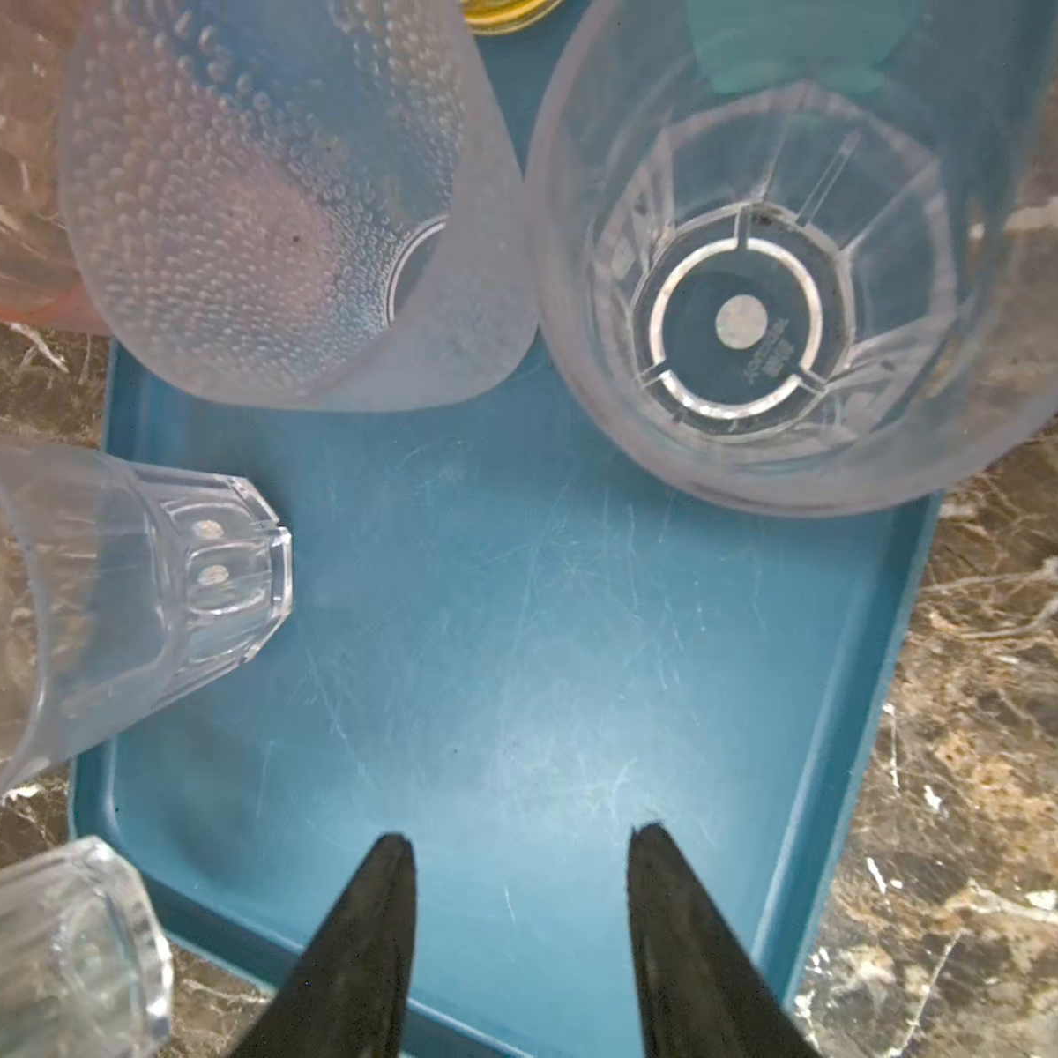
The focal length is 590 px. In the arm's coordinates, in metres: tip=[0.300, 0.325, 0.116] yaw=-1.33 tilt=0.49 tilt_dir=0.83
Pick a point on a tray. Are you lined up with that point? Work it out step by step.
Tray: pixel (567, 655)
Spot straight below the gripper: (604, 675)
Offset right in the image ≈ -0.011 m
Offset up in the image ≈ 0.005 m
Image right, in the arm's axes = (cos(yaw), sin(yaw)) = (cos(-1.33), sin(-1.33)) = (0.238, -0.971)
Image up, in the arm's axes = (-sin(yaw), cos(yaw)) = (0.971, 0.238)
Move = offset right × image right + offset up × image up = -0.011 × (0.238, -0.971) + 0.005 × (0.971, 0.238) = (0.002, 0.012) m
Goal = tip + move = (0.300, 0.325) + (0.002, 0.012) = (0.302, 0.337) m
Length of the move = √(0.002² + 0.012²) = 0.012 m
Lined up (within 0.02 m)? 0.012 < 0.02, so yes
